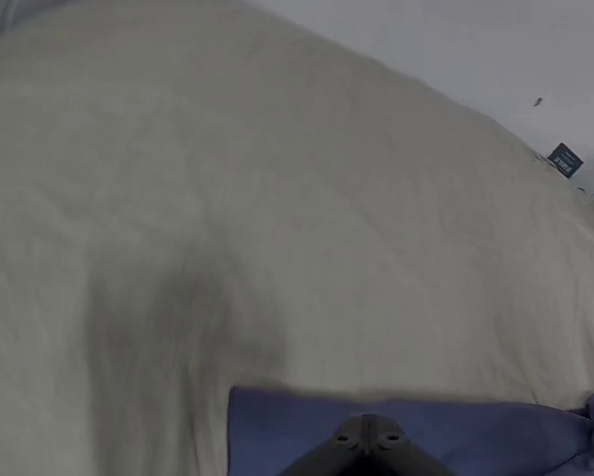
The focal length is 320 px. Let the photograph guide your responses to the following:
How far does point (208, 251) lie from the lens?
0.267 m

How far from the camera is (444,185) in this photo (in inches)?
18.88

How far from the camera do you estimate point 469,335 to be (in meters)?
0.303

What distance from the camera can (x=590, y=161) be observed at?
958 millimetres

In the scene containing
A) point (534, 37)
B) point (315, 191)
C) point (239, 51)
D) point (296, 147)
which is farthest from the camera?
point (534, 37)

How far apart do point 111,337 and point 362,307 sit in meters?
0.210

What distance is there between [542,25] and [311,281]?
44.43 inches

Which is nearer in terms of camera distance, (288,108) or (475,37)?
(288,108)

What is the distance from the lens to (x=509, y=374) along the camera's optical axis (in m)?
0.287

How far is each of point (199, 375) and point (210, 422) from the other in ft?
0.109

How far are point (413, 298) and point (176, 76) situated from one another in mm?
432

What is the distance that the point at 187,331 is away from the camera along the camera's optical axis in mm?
221

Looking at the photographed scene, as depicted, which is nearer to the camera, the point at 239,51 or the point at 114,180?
the point at 114,180

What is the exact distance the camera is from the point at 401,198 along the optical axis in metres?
0.407

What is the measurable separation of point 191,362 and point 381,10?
1.033 meters

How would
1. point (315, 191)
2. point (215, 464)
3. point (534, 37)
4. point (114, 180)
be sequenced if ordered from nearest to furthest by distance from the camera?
point (215, 464)
point (114, 180)
point (315, 191)
point (534, 37)

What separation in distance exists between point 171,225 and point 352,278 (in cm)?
17.2

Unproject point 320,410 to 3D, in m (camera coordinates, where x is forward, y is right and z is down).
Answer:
(0.210, 0.013, 0.124)

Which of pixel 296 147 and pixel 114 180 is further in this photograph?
pixel 296 147

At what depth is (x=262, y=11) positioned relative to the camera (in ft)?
2.677

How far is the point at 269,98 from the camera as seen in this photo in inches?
17.72

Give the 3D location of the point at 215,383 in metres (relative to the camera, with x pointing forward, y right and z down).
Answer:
(0.205, -0.060, 0.097)

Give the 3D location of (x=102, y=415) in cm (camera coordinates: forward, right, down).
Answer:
(16.5, -13.3, 10.6)
